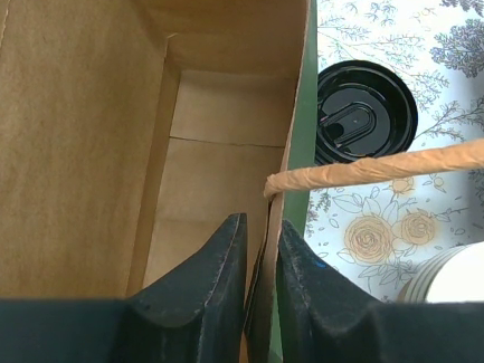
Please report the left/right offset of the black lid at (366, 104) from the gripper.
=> 3.3 in to the right
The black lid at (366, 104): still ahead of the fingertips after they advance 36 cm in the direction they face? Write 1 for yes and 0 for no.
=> 0
